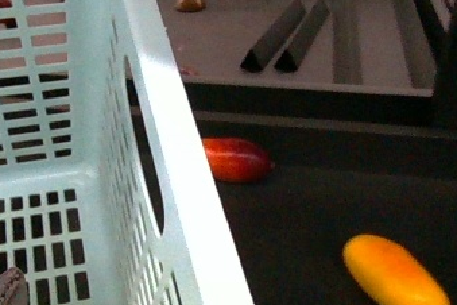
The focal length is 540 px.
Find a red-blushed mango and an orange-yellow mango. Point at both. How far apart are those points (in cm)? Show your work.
Red-blushed mango: pixel (239, 161), depth: about 63.5 cm
Orange-yellow mango: pixel (394, 275), depth: about 56.2 cm
Gap in the image plane: about 19.9 cm
Depth gap = 63.5 - 56.2 = 7.3 cm
Straight-line distance = sqrt(gap in the image plane^2 + depth gap^2) = sqrt(19.9^2 + 7.3^2) = 21.2 cm
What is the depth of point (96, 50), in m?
0.353
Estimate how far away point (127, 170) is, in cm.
31.1
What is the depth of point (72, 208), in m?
0.424
